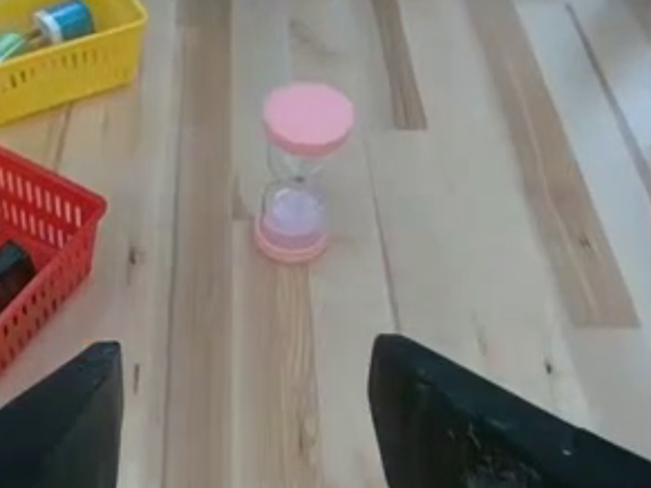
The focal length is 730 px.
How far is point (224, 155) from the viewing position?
0.471m

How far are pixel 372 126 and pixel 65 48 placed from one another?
0.684ft

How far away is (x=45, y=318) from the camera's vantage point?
37.2cm

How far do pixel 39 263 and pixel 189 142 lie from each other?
0.438 ft

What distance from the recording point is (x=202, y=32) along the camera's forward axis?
547 millimetres

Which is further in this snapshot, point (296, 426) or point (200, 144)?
point (200, 144)

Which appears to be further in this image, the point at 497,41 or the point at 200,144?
the point at 497,41

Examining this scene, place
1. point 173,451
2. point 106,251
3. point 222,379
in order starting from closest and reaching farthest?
1. point 173,451
2. point 222,379
3. point 106,251

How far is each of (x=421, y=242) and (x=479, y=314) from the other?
5.5cm

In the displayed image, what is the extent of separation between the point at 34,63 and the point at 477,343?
1.028ft

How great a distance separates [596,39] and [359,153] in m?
0.221

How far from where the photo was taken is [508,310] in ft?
1.389

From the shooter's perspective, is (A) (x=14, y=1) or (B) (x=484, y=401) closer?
(B) (x=484, y=401)

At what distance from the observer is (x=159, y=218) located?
0.434m

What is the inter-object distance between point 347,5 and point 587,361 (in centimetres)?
32.5

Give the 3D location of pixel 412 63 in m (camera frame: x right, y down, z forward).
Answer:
(0.060, -0.130, 0.546)

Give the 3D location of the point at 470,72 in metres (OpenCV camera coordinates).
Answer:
(0.100, -0.122, 0.546)

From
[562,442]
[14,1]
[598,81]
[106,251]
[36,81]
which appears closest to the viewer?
[562,442]

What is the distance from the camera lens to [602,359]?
16.20 inches

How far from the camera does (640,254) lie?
459 mm

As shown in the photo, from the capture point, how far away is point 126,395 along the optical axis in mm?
362

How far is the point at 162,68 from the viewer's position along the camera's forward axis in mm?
518

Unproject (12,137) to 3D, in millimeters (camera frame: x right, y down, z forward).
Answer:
(-211, -72, 461)
